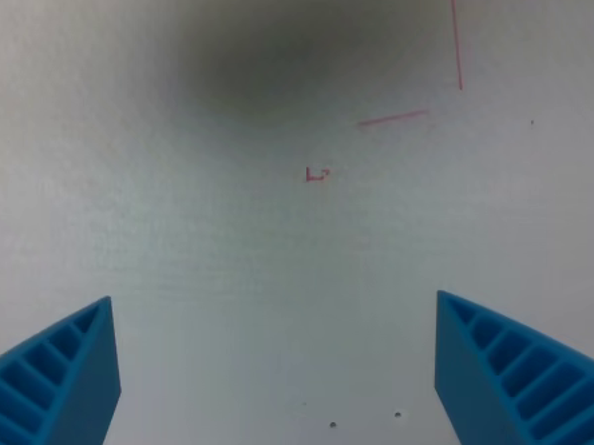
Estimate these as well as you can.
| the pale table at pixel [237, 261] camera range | 41.4 cm |
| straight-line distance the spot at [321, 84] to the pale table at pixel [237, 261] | 9.9 cm |
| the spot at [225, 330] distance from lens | 42.9 cm |
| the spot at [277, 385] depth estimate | 44.3 cm |
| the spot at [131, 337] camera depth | 42.7 cm |
